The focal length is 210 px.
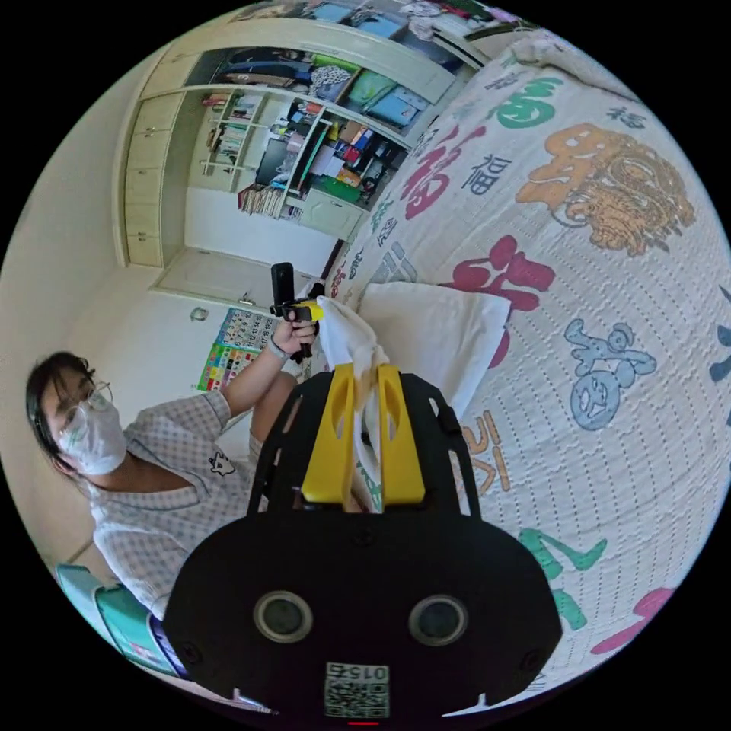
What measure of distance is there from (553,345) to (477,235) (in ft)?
0.522

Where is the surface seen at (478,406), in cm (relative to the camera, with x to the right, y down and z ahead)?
(10.0, 3.3, 17.4)

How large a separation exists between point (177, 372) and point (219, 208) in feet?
6.991

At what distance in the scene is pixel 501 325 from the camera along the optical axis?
0.166 meters

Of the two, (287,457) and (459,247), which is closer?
(287,457)

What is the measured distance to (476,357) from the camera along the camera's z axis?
18.6 cm

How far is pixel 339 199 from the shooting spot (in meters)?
1.740

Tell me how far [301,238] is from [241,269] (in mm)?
936

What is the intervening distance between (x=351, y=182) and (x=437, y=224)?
7.824 feet

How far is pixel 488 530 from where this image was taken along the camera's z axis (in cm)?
4.3

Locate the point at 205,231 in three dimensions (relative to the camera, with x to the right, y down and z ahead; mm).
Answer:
(-2196, -1903, 2050)

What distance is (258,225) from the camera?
2.229 metres

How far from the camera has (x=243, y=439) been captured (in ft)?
5.144

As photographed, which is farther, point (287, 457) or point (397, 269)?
point (397, 269)

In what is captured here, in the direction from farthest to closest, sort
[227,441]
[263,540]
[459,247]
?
[227,441], [459,247], [263,540]

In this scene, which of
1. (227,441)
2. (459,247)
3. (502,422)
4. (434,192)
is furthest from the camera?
(227,441)

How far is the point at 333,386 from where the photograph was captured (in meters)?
0.100

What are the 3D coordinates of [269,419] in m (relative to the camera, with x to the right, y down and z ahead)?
(-0.298, 0.149, 0.606)

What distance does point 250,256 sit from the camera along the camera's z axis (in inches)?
102.00

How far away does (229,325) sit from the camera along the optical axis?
2.006m

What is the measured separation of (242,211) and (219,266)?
987 millimetres

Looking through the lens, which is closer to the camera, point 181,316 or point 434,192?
point 434,192

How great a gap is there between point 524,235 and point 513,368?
132mm
